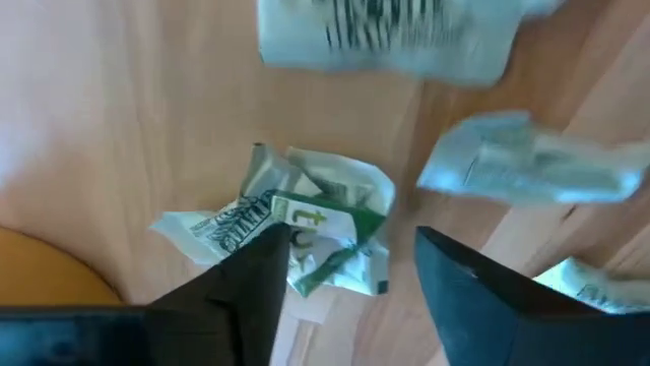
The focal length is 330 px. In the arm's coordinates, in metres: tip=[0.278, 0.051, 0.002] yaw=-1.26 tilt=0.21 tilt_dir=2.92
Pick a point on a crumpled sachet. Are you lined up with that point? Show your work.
Crumpled sachet: at (305, 229)
Going straight down, the gripper lands at: (357, 243)
Gap right in the image ≈ -0.017 m
Gap up in the image ≈ 0.006 m
Image right, in the arm's axes = (cos(yaw), sin(yaw)) = (cos(-1.26), sin(-1.26)) = (0.306, -0.952)
Image up, in the arm's axes = (-sin(yaw), cos(yaw)) = (0.952, 0.306)
Move = gap right · image right + gap up · image up = -0.017 · (0.306, -0.952) + 0.006 · (0.952, 0.306) = (0.001, 0.018) m
New position = tip + move = (0.278, 0.051) + (0.001, 0.018) = (0.279, 0.069) m
Distance to move = √(0.001² + 0.018²) = 0.018 m
Lined up (within 0.02 m)? 0.018 < 0.02, so yes
